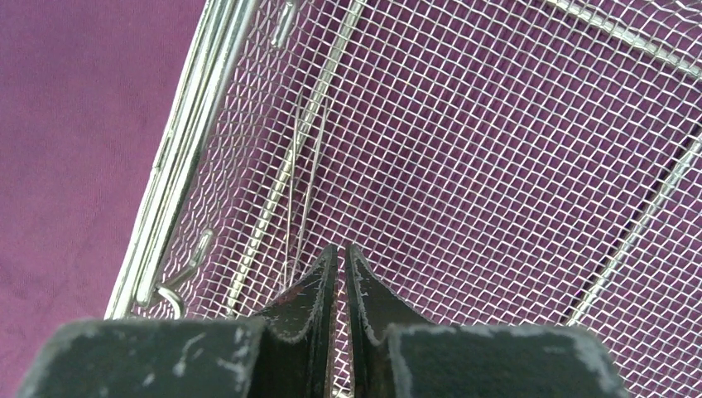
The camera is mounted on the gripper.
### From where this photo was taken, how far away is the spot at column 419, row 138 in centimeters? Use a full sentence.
The spot at column 419, row 138 is at a depth of 16.0 cm.

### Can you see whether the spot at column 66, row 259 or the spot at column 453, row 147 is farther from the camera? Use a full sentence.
Seen from the camera, of the spot at column 66, row 259 and the spot at column 453, row 147 the further one is the spot at column 66, row 259.

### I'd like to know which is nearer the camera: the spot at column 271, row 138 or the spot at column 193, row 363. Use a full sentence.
Between the spot at column 193, row 363 and the spot at column 271, row 138, the nearer to the camera turns out to be the spot at column 193, row 363.

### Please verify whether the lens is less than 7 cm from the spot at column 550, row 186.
no

